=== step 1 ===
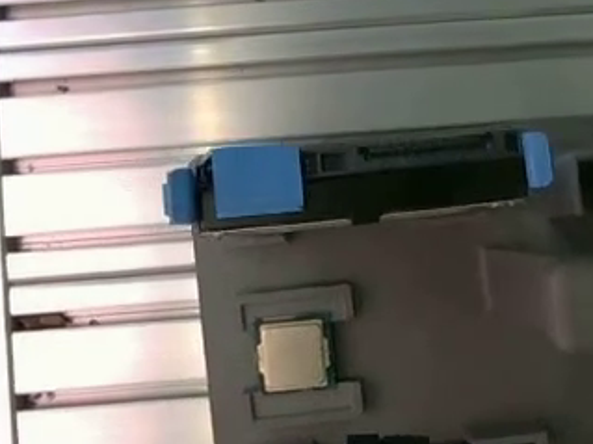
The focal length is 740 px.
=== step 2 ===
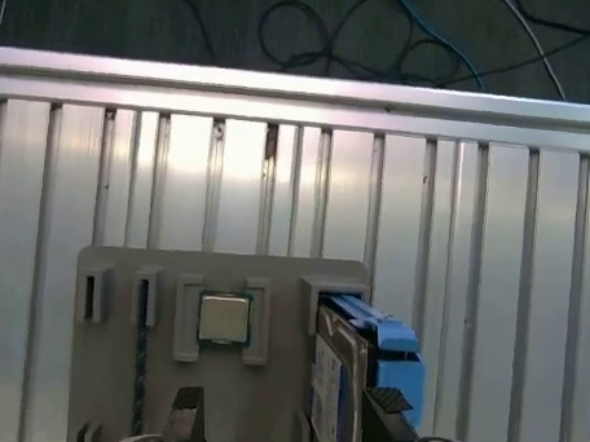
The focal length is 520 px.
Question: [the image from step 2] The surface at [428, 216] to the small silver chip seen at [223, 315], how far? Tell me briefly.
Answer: ~17.1 cm

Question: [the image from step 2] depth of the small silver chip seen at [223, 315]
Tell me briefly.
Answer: About 35.1 cm.

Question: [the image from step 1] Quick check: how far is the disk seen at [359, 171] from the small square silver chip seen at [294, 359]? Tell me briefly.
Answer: Straight line: 15.9 cm.

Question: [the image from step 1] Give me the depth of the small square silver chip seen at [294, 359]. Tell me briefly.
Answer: 35.8 cm.

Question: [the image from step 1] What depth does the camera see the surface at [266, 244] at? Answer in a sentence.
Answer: The camera is 36.9 cm from the surface at [266, 244].

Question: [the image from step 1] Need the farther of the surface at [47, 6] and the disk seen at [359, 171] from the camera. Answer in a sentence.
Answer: I think the surface at [47, 6].

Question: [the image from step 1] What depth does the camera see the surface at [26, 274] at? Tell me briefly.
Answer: About 38.4 cm.

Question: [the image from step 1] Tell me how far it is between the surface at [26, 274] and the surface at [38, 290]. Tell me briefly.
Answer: Around 1.0 cm.

